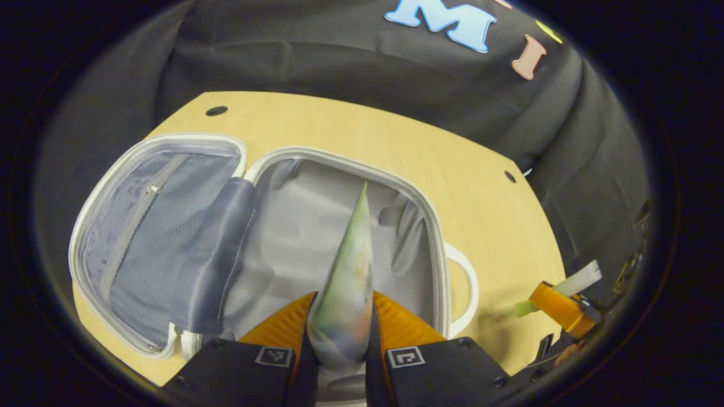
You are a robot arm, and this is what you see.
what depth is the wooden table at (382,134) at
21.3 inches
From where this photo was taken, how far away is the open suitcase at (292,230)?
10.7 inches
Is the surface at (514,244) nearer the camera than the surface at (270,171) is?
no
